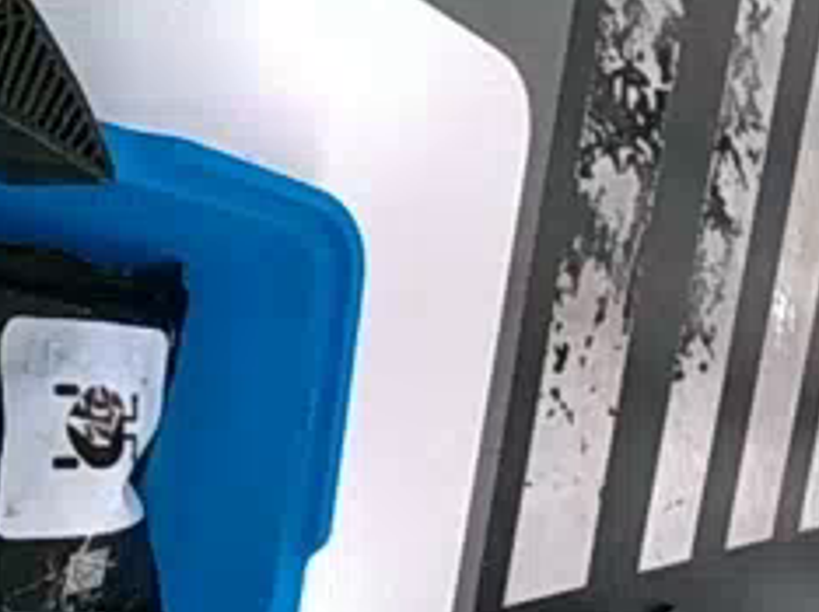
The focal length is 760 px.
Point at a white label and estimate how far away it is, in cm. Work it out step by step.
Pixel: (82, 368)
Edge pixels: (77, 532), (85, 322)
Span in the image = sqrt((85 - 77)^2 + (532 - 322)^2) = 210 px
Real span ≈ 6.5 cm
Distance from the camera = focal length * real span / span in the image = 760 * 6.5 / 210 = 23.5 cm
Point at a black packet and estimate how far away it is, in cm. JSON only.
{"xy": [54, 326], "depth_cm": 22.7}
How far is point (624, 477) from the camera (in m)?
2.232
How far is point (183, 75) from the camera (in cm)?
27.4
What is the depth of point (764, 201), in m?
2.637
